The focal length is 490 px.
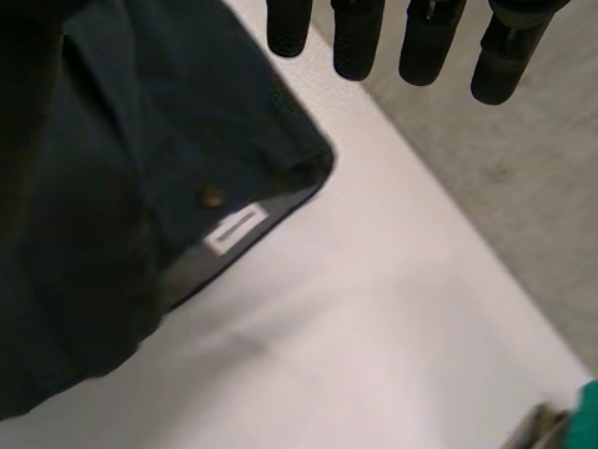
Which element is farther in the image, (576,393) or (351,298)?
(576,393)

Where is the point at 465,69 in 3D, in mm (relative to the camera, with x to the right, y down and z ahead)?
(219, -206, 678)

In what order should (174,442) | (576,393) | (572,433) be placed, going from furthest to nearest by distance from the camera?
(576,393) > (572,433) > (174,442)

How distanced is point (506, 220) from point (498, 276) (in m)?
0.108

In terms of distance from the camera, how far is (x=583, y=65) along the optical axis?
2.007 feet

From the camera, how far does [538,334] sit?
1.998 feet

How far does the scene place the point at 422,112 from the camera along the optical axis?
72.8 cm

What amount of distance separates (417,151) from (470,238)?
168mm

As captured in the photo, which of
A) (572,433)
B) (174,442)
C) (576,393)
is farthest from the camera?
(576,393)

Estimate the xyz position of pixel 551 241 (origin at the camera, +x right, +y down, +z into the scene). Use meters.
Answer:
(0.338, 0.024, 0.682)

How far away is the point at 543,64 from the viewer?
2.069 ft

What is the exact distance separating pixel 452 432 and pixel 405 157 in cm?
35.8

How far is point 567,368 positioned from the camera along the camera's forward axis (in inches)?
23.81

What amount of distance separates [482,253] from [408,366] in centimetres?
28.6

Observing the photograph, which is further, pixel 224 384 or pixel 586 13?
pixel 586 13

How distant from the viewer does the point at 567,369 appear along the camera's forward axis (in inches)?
23.81

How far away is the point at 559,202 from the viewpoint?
664mm

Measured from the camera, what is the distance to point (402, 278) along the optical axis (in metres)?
0.477

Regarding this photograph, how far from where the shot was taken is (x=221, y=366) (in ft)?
0.976

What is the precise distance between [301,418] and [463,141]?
519 millimetres

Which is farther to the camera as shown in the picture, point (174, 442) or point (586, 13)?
point (586, 13)

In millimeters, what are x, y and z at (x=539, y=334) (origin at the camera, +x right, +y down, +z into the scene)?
(293, 135, 611)

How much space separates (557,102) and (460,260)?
9.36 inches
